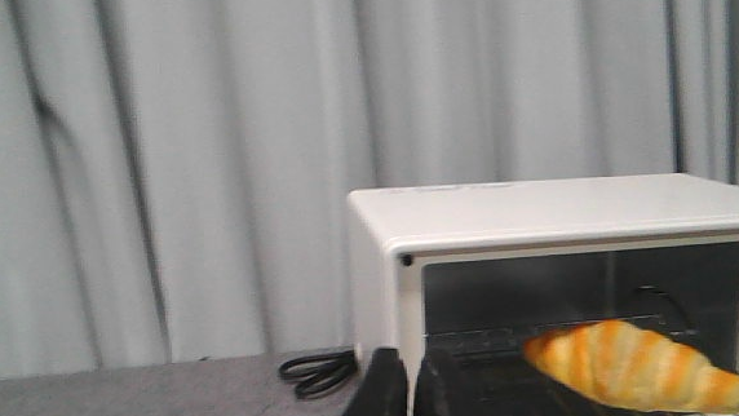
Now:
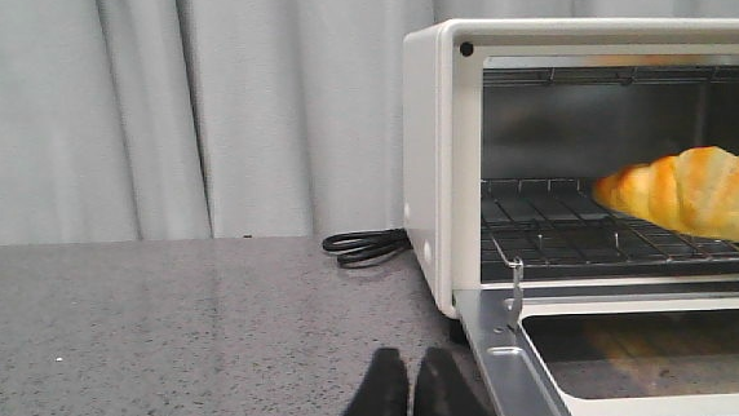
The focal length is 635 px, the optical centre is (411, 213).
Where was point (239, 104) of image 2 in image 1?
[193, 237]
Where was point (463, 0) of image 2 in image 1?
[401, 129]
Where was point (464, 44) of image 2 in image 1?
[405, 257]
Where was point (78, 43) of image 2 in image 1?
[32, 191]
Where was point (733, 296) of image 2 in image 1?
out of view
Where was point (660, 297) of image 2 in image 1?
out of view
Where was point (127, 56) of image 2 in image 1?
[81, 199]
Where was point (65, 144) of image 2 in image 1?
[21, 285]
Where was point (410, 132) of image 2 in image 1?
[358, 284]
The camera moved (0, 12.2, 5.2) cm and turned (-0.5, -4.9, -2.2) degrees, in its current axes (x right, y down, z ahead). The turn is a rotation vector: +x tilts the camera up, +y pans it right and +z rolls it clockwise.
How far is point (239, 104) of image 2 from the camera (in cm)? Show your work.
In image 1: (193, 237)
Lens distortion: small
With the camera's turn undone = (193, 237) rotated by (0.5, 4.9, 2.2) degrees = (252, 224)
Parallax in y = 224 - 104 = 120 px
Pixels from centre = 224 - 213 = 11 px
Depth = (focal length × move down - pixels from centre × move ahead) / parallax = (635 × 12.2 - 11 × 5.2) / 120 = (7747 - 57.2) / 120 = 7689.8 / 120 = 64.1 cm
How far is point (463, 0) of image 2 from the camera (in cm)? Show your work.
In image 1: (401, 129)
Lens distortion: small
With the camera's turn undone = (401, 129) rotated by (0.5, 4.9, 2.2) degrees = (459, 124)
Parallax in y = 124 - 0 = 124 px
Pixels from centre = 124 - 213 = -89 px
Depth = (focal length × move down - pixels from centre × move ahead) / parallax = (635 × 12.2 - (-89) × 5.2) / 124 = (7747 - (-462.8)) / 124 = 8209.8 / 124 = 66.2 cm
